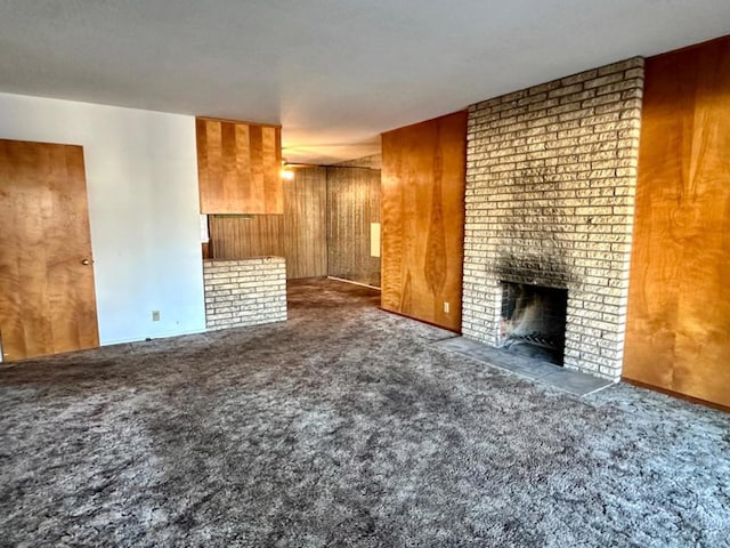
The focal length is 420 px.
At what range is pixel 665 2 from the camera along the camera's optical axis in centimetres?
244

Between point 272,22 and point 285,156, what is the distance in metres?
5.86

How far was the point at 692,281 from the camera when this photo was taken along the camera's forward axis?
10.5 ft

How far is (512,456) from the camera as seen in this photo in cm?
252

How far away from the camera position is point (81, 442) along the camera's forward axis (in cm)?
269

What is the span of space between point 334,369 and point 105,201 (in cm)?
320

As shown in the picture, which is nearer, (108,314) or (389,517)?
(389,517)

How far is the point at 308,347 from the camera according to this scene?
468 centimetres

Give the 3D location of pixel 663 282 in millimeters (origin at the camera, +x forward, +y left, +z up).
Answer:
(3367, -2404, -69)

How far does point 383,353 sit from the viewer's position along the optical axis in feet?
14.7

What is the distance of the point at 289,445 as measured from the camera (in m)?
2.64

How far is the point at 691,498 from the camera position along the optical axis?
2.14 meters

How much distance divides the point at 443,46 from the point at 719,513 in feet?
10.5

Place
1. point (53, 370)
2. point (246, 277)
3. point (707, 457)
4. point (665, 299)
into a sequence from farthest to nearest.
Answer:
point (246, 277)
point (53, 370)
point (665, 299)
point (707, 457)

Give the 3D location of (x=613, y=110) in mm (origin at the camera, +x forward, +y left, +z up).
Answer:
(3510, -2084, 1375)

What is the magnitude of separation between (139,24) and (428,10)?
1822 millimetres

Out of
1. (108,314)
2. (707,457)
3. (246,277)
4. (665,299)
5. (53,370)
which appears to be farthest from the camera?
(246,277)

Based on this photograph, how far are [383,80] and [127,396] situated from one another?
3477 mm

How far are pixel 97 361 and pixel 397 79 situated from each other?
13.3 ft

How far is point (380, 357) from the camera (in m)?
4.33

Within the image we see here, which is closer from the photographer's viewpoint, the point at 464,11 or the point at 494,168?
the point at 464,11

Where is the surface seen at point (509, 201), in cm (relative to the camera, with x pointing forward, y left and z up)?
(443, -153, 77)

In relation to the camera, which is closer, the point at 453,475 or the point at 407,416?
the point at 453,475
